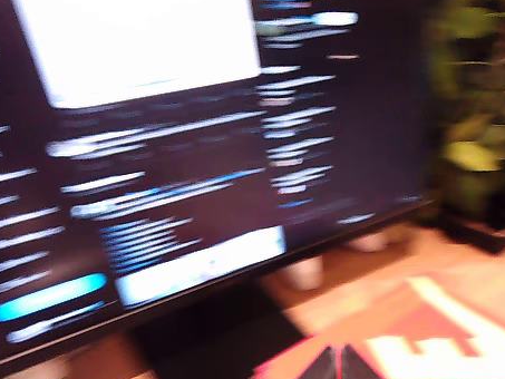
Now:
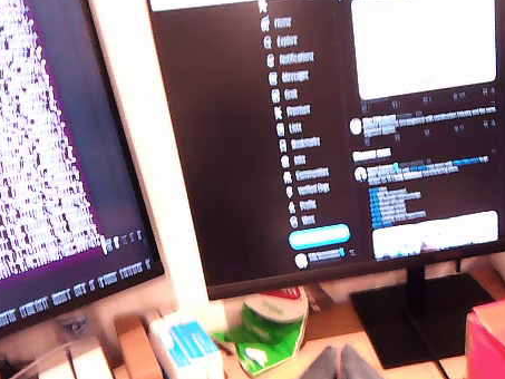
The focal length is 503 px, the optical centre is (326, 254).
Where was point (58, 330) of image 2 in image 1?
out of view
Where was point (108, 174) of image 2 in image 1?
out of view
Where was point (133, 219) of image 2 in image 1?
out of view
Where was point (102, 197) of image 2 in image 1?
out of view
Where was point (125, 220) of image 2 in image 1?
out of view
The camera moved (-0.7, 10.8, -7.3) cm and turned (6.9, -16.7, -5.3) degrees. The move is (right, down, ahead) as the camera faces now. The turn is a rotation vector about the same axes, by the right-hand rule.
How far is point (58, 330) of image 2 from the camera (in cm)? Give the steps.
In image 1: out of view, so can't triangulate
Depth by eye ~ 58.0 cm
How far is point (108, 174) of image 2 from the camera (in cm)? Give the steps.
In image 1: out of view, so can't triangulate
Depth by eye ~ 50.5 cm
